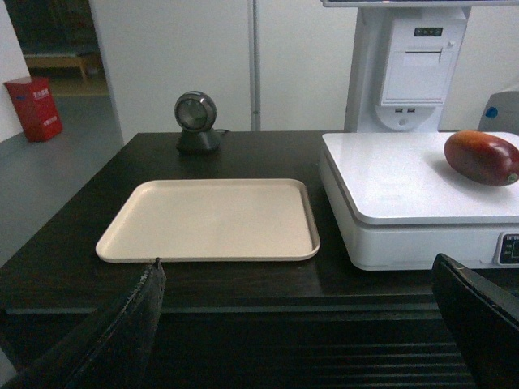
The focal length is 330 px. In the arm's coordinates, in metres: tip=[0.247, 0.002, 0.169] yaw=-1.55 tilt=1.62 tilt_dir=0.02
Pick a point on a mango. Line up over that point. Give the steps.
Mango: pixel (482, 158)
Where the gripper would land: below the picture
Offset right in the picture ~ 0.250 m
Offset up in the picture ~ 0.285 m
Picture right, in the arm's axes = (cos(yaw), sin(yaw)) = (cos(-1.55), sin(-1.55)) = (0.021, -1.000)
Picture up, in the arm's axes = (-sin(yaw), cos(yaw)) = (1.000, 0.021)
Move = offset right * picture right + offset up * picture up = 0.250 * (0.021, -1.000) + 0.285 * (1.000, 0.021) = (0.290, -0.244) m
Goal = tip + move = (0.247, 0.002) + (0.290, -0.244) = (0.537, -0.242) m
Distance to move = sqrt(0.290**2 + (-0.244)**2) = 0.379 m
Already lined up (within 0.02 m)? 0.379 >= 0.02, so no
